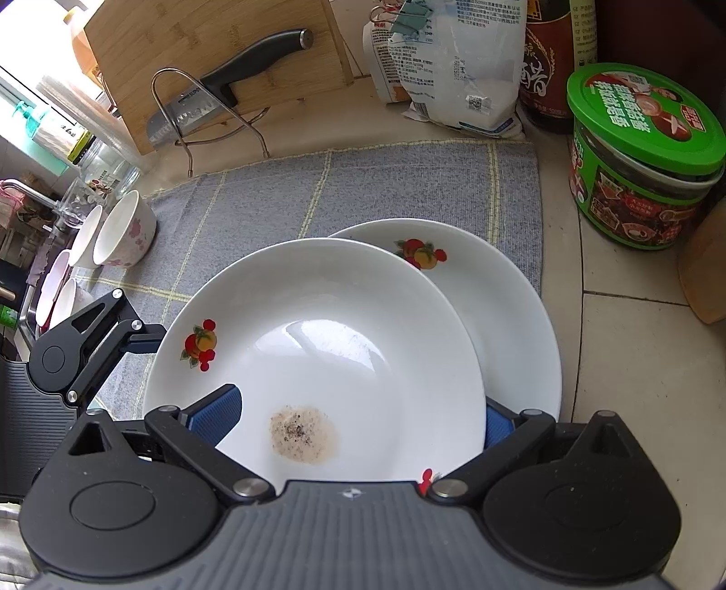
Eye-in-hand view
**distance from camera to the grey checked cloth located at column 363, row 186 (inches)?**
10.1 in

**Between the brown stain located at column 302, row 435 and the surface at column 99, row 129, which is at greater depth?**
The surface at column 99, row 129

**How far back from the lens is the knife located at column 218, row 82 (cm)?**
25.2 cm

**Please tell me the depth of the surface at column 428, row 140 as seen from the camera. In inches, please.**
9.9 in

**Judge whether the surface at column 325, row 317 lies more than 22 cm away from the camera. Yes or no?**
No

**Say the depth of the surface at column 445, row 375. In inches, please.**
4.9 in

